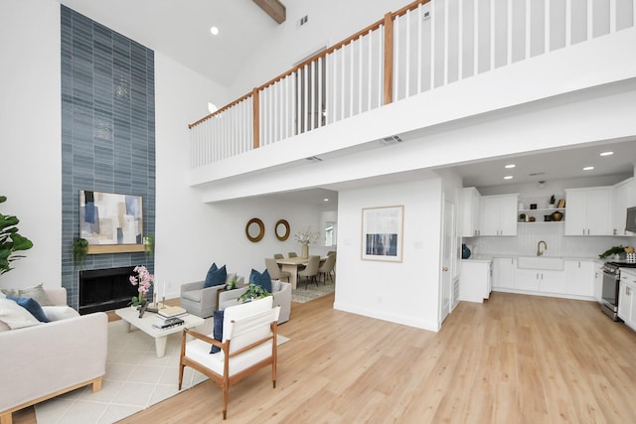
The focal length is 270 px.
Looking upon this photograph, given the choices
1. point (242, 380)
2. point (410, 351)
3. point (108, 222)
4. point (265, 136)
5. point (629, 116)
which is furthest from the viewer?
point (108, 222)

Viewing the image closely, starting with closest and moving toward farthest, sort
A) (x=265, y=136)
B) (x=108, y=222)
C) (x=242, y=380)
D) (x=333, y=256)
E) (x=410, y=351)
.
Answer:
(x=242, y=380) < (x=410, y=351) < (x=265, y=136) < (x=108, y=222) < (x=333, y=256)

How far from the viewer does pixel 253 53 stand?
685 centimetres

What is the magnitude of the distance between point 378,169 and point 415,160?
50 centimetres

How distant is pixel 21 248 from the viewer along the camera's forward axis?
3678 millimetres

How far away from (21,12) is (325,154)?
17.6 ft

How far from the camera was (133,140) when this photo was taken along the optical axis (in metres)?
5.37

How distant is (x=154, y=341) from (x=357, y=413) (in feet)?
9.26

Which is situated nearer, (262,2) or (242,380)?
(242,380)

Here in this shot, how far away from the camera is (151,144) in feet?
18.4

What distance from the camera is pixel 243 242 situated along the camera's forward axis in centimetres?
736

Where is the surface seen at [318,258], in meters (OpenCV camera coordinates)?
(0.01, 1.18, 6.77)

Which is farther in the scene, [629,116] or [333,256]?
[333,256]

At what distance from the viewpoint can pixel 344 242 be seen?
5.07m

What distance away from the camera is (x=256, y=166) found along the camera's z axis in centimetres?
437

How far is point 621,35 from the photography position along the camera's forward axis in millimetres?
1795

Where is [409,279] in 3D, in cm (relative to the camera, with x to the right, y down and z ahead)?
(146, 108, 427)

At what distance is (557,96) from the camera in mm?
2037

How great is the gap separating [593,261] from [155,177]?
9.28 meters

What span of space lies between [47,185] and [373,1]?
6552 mm

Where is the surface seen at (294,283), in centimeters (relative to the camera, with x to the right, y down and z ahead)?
(-57, 176, 658)

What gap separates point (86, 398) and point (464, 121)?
4259 mm

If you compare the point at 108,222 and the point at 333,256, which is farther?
the point at 333,256
